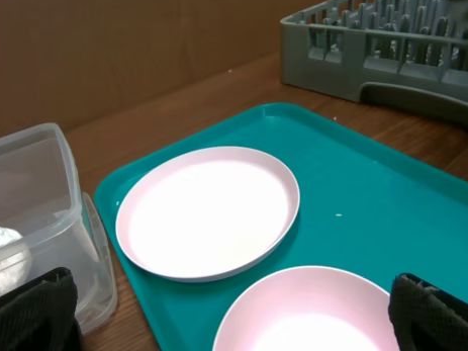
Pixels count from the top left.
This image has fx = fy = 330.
- Would moving the gripper 550 millimetres in its pointing direction leave it still before the large white plate located at 209,208?
A. Yes B. No
- B. No
- Please say distance from gripper finger tip until the white bowl located at 312,309.
A. 156 millimetres B. 72 millimetres
- A. 156 millimetres
- Check whether the large white plate located at 209,208 lies right of the TCP.
A. No B. Yes
- A. No
